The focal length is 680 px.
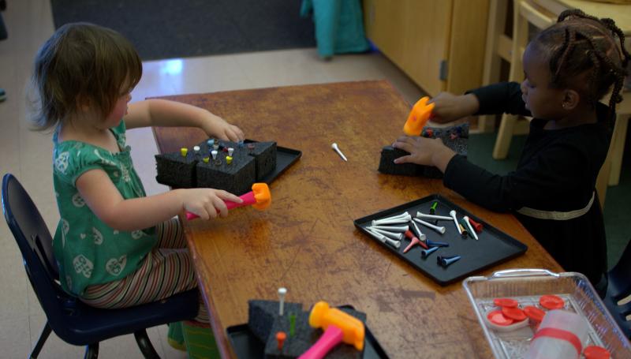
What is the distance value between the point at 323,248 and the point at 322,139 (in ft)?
1.49

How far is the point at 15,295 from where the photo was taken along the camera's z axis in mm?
2145

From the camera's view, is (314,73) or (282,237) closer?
(282,237)

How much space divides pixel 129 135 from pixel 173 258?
1819mm

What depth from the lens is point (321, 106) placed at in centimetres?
175

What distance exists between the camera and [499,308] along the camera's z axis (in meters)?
1.04

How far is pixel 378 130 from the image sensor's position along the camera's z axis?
162cm

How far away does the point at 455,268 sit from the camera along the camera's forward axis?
113 cm

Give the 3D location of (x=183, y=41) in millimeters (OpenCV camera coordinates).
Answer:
(-837, -874, 4309)

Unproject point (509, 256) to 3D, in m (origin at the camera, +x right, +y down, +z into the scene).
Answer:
(0.33, 0.13, 1.15)

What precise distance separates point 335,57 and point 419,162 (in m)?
2.85

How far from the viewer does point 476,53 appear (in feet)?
10.5

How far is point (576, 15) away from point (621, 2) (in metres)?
1.04

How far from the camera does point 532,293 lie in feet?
3.54

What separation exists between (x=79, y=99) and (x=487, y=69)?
2.28 m

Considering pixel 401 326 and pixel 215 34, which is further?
pixel 215 34

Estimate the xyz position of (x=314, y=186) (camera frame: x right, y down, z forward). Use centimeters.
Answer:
(0, 1, 138)

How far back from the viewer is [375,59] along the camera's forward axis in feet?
13.6

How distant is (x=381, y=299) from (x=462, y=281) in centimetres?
14

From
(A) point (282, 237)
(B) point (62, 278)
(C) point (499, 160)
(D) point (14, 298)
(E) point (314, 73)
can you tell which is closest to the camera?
(A) point (282, 237)

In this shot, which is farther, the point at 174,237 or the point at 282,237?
the point at 174,237

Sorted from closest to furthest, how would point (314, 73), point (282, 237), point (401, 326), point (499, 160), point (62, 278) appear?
point (401, 326) < point (282, 237) < point (62, 278) < point (499, 160) < point (314, 73)

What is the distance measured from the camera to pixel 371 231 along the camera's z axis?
3.98 feet
